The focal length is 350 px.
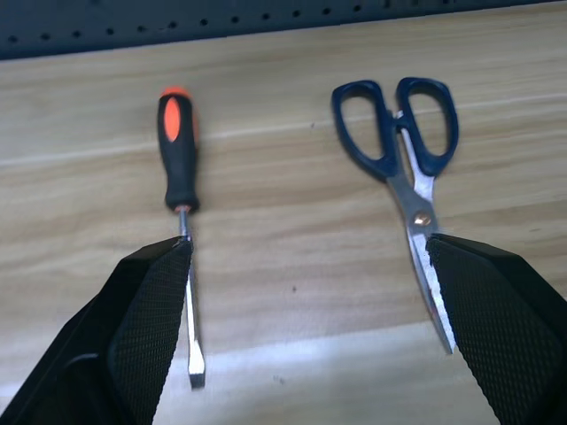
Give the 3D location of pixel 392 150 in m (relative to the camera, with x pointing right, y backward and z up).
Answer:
(0.071, -0.227, 0.041)

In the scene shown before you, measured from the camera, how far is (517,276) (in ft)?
0.23

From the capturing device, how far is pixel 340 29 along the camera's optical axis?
28.7cm

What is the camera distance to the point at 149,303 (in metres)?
0.07

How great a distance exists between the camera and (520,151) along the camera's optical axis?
0.754 feet

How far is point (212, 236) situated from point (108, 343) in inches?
6.09

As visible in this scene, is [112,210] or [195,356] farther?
[112,210]

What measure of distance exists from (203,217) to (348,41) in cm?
18.7

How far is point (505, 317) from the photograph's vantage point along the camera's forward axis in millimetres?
69

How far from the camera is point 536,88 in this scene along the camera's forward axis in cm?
25.3

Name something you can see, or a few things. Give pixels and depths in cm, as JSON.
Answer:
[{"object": "black-and-orange handle", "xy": [180, 176], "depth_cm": 21.3}, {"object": "dark-blue-handled steel scissors", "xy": [403, 146], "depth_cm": 23.6}]

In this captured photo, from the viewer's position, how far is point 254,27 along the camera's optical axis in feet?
0.95

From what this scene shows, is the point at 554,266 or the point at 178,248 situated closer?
the point at 178,248

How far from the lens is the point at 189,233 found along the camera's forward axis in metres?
0.21

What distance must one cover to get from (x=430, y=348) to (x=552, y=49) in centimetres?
25.7

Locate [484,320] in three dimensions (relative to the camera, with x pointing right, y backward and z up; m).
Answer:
(0.044, -0.076, -0.023)

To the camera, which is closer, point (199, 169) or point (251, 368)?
point (251, 368)
